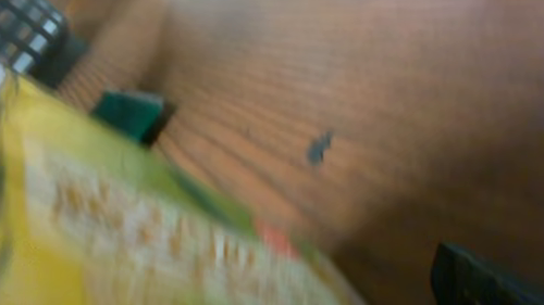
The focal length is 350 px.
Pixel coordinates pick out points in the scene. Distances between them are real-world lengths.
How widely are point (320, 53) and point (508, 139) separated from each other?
101 millimetres

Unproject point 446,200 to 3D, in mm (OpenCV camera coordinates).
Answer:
(56, 15, 118)

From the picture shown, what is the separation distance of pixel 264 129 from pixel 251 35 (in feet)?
0.296

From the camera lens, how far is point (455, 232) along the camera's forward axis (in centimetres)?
11.1

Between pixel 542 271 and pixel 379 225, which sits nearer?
pixel 542 271

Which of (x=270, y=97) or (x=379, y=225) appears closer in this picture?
(x=379, y=225)

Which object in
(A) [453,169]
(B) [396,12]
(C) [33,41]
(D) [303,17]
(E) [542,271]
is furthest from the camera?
(C) [33,41]

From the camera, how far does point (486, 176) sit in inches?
4.52

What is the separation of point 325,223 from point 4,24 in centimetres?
49.0

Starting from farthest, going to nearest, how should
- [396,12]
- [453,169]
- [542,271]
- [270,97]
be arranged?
1. [270,97]
2. [396,12]
3. [453,169]
4. [542,271]

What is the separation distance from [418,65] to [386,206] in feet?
0.208

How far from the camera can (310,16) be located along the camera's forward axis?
214 mm

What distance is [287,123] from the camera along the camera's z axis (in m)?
0.177

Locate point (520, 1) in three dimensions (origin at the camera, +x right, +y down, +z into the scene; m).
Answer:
(0.094, -0.057, 0.140)

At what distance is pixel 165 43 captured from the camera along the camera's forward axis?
326 mm

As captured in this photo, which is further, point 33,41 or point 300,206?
point 33,41

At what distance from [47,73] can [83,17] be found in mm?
222

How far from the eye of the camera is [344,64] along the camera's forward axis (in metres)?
0.176

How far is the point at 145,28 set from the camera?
1.260 ft

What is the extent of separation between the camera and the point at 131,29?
41.5 centimetres

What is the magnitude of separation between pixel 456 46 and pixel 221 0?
0.708ft

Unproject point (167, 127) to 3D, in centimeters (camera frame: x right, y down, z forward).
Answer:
(-7.5, -1.8, 24.5)

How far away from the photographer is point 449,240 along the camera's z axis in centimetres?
11.1
